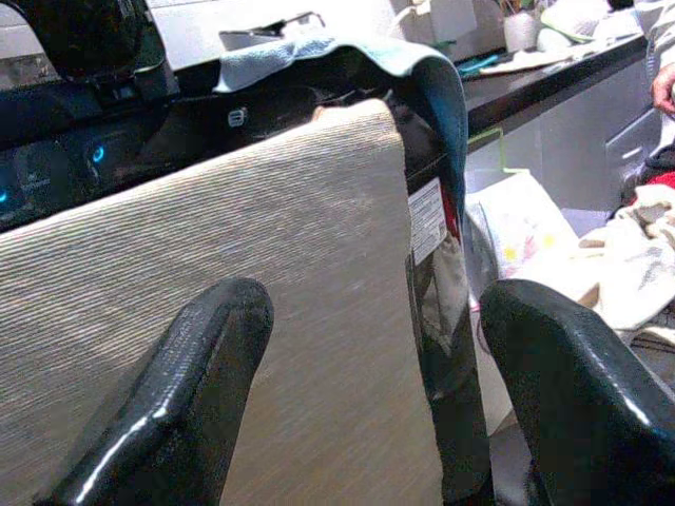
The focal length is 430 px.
Please determine whether pixel 288,289 is closer to the camera than pixel 528,140. Yes or no? Yes.
Work out how far the beige ribbed cloth at 210,273 is from the camera's viewpoint. Give it in centimetres. 19.2 cm.
Check which of pixel 88,88 and pixel 169,309 is farther from the camera. Pixel 88,88.
What distance is pixel 589,132 from the camera at? Give it in centimetres. 103.0 cm.
Which lies at the greater depth: pixel 307,287 or pixel 496,331? Pixel 307,287.
